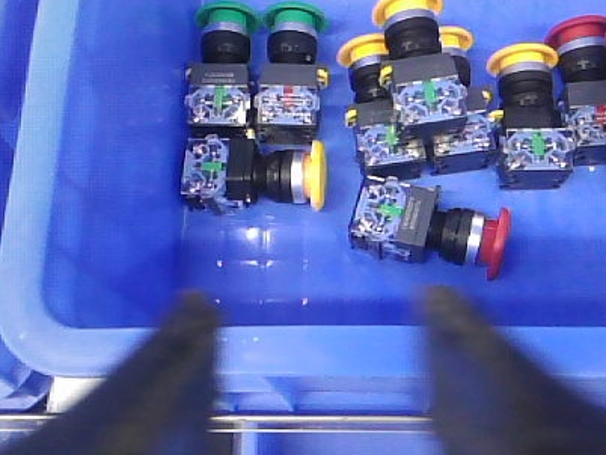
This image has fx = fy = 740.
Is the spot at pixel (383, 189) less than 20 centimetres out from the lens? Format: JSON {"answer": false}
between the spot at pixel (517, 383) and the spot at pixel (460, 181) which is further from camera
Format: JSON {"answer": "spot at pixel (460, 181)"}
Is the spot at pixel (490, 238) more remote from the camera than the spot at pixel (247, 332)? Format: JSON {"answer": true}
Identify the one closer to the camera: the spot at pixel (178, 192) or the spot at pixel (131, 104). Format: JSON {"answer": "spot at pixel (131, 104)"}
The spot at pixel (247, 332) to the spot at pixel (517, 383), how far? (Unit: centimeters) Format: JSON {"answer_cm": 14.4}
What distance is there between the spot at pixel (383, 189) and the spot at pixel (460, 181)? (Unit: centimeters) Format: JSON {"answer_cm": 5.2}
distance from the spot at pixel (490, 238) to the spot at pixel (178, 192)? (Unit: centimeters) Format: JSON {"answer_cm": 16.5}
